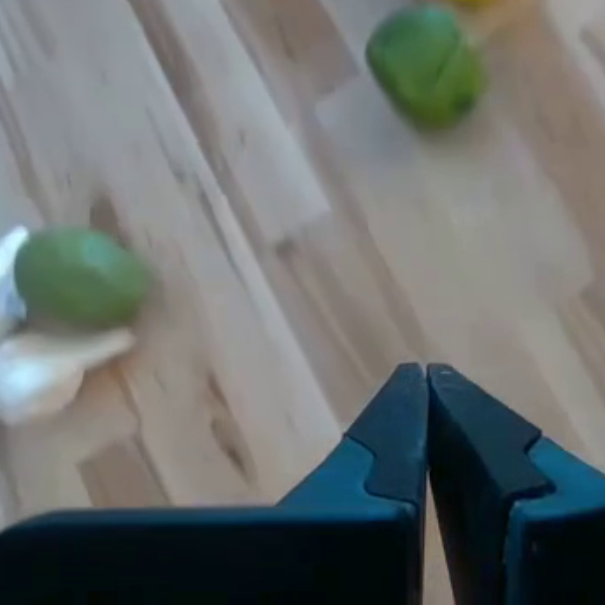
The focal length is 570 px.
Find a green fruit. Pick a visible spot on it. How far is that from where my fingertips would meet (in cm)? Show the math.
Where the fingertips would meet: at (434, 386), depth ≈ 10.9 cm
Green fruit: at (81, 279), depth ≈ 25.1 cm
Forward = object depth − fingertip depth = 25.1 − 10.9 = 14.2 cm
Right of the fingertips ≈ -14.3 cm
Down from the fingertips ≈ -2.3 cm
Distance = √(forward² + right² + down²) = √(14.2² + (-14.3)² + (-2.3)²) = 20.3 cm
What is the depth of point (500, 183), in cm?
24.6
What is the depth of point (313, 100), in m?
0.27
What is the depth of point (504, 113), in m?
0.25
